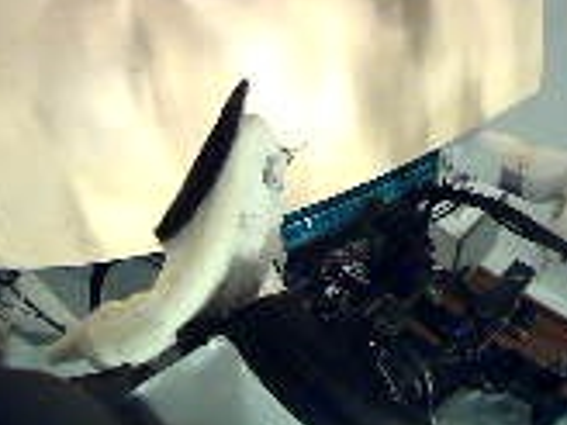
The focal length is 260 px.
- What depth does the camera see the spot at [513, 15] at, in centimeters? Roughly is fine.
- Around 28 centimeters.
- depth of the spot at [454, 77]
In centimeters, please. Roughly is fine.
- It's about 30 centimeters away.
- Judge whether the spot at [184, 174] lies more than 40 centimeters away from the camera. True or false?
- False.
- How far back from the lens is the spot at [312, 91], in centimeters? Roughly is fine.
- Depth: 24 centimeters.
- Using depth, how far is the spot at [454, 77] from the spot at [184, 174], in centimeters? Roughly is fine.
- About 38 centimeters, straight-line.
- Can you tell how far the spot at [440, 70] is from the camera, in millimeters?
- 286 millimeters or so.
